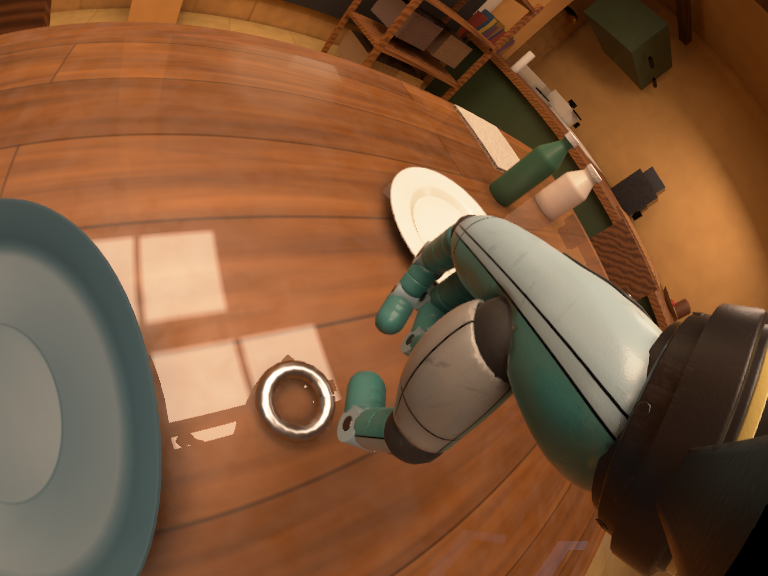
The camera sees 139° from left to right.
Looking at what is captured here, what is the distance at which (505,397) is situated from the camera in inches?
3.47

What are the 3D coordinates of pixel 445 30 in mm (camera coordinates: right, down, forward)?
(436, -1825, 1700)

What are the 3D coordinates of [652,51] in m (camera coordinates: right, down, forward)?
(2.762, -2.432, 1.746)

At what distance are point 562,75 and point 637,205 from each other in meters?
2.203

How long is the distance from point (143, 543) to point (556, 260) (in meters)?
0.247

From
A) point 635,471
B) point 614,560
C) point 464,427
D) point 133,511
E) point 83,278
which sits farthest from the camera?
point 614,560

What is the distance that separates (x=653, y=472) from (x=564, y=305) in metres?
0.044

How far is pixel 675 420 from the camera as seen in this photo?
33mm

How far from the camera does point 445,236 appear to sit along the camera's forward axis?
0.155m

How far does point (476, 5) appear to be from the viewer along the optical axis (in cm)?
231.7

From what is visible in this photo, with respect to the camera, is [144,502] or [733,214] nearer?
[144,502]

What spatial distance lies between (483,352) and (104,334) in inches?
9.59

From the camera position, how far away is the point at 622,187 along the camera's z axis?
2586 millimetres

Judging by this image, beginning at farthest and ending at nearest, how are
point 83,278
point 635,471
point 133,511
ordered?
point 83,278, point 133,511, point 635,471

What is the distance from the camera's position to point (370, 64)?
169.7cm

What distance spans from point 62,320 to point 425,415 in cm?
26.1

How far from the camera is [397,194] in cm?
43.7

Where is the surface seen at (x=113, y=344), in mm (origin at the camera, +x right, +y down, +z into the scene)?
(-191, 40, 165)

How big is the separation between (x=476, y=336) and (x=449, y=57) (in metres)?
2.525

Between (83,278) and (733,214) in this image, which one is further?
(733,214)

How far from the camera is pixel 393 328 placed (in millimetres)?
194

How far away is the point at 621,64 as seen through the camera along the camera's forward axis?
2343mm

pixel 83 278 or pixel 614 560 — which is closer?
pixel 83 278
